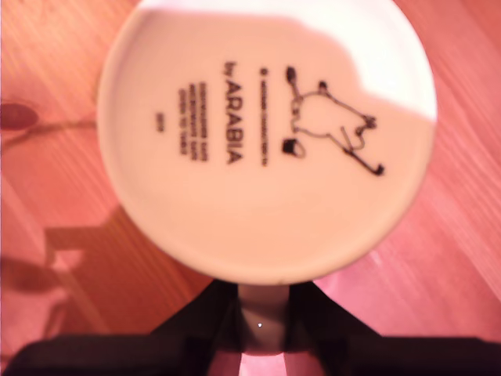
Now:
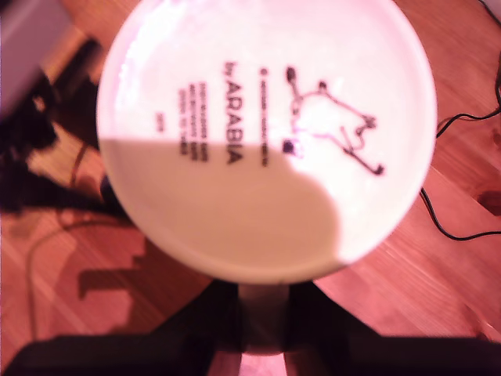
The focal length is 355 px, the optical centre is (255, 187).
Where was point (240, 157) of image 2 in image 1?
moved
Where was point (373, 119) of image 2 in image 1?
moved
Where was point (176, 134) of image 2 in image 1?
moved
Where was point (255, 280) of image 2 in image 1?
moved
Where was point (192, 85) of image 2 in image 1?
moved
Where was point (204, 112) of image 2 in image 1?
moved
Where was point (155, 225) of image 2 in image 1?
moved
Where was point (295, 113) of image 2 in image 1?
moved
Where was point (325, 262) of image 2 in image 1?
moved
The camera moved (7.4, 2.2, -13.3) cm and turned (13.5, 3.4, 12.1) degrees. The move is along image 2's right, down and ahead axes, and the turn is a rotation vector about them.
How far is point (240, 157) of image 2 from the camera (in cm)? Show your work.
Same point in image 1: it moved, so can't triangulate
Depth by eye ≈ 7.7 cm
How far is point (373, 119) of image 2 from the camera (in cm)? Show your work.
Same point in image 1: it moved, so can't triangulate
Depth by eye ≈ 7.6 cm
